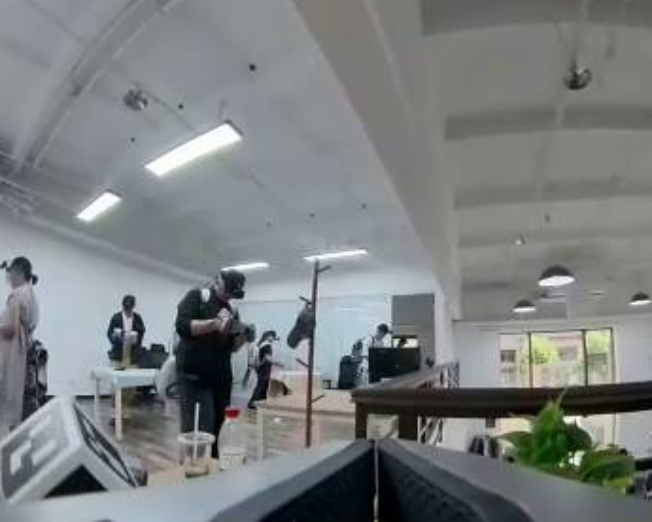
- What is the distance between the camera and the point at (x=171, y=186) (m)? Leave out the unit.
= 4.60
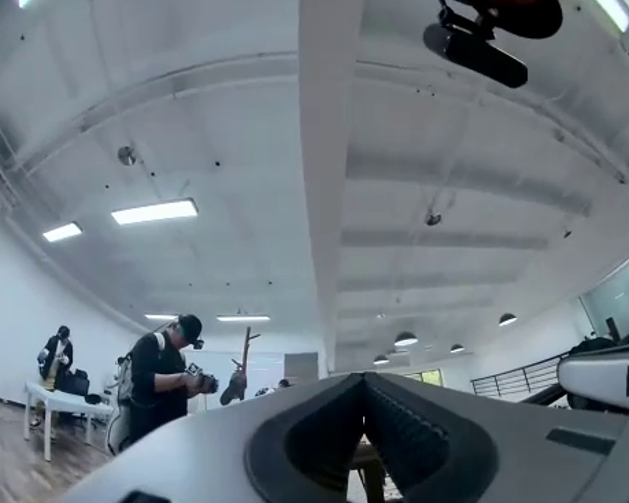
- What is the distance between the camera and the point at (x=259, y=299) (m)? Leave out the unit.
= 5.46
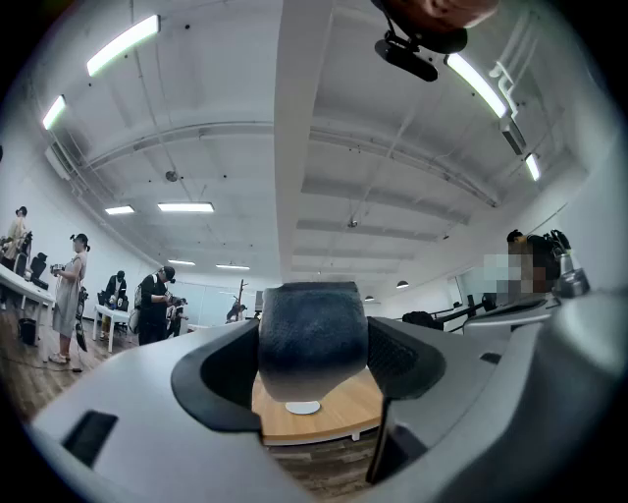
- What is the distance between the camera and the point at (x=258, y=241) (m)? Leave out the unit.
= 4.82
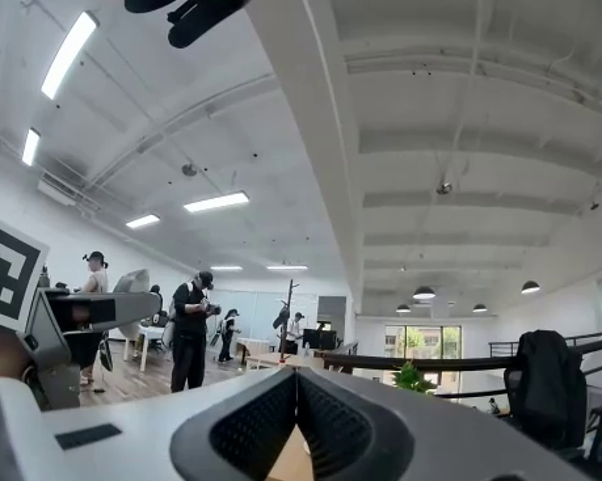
- What is the distance between the camera and the point at (x=404, y=230) (m)? Leave out the unit.
= 4.57
